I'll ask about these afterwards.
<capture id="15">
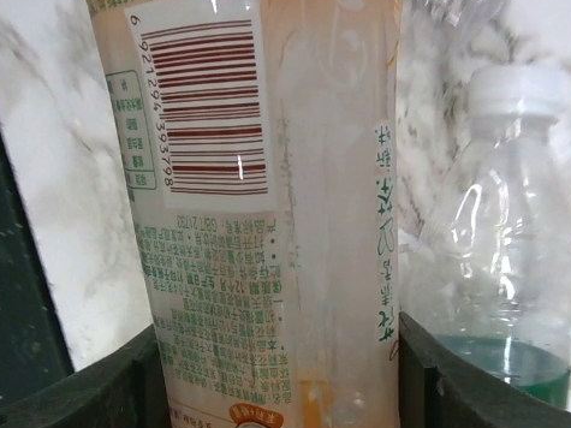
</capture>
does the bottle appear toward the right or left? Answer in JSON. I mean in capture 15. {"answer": "right"}
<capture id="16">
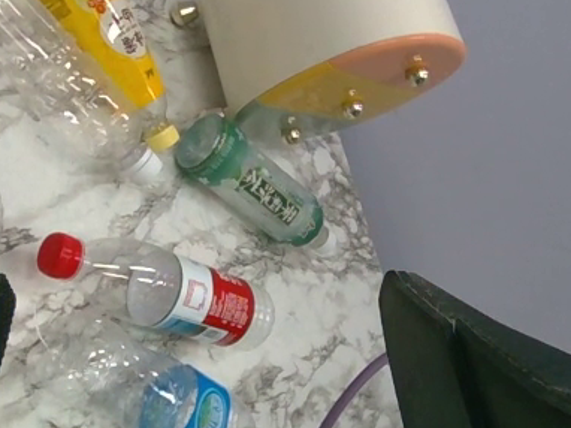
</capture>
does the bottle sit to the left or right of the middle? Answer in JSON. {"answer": "left"}
